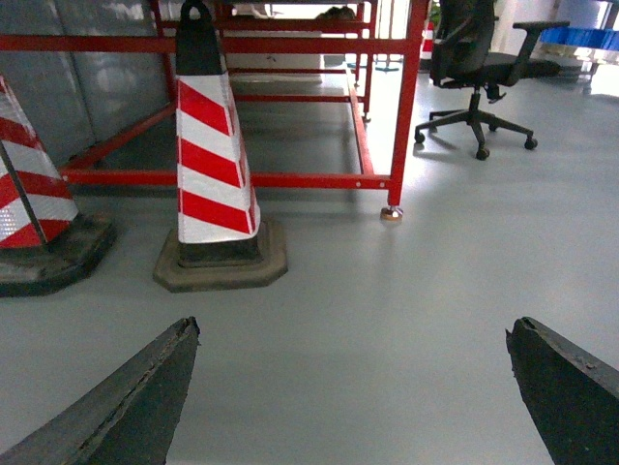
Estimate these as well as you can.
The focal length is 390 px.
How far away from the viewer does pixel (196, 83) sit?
Close to 88.7 cm.
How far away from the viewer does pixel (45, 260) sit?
Close to 102.4 cm.
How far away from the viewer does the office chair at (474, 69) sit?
Close to 178.9 cm.
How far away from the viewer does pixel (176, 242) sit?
Close to 117.3 cm.
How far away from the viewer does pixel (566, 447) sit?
Close to 7.9 cm.
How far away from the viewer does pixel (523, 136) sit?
Close to 228.4 cm.
